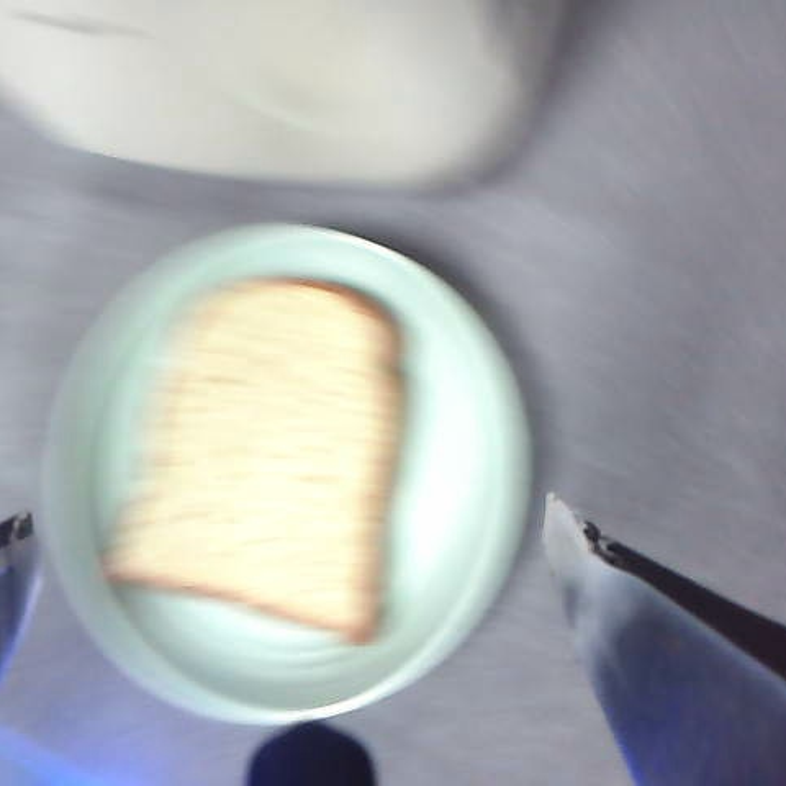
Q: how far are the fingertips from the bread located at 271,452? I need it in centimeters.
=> 16.6 centimeters
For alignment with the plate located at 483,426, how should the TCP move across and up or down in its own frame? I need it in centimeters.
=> right: 6.9 centimeters, then down: 4.0 centimeters
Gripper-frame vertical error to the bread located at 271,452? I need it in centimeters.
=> down: 5.9 centimeters
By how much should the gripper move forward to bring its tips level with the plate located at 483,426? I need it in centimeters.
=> 13.7 centimeters
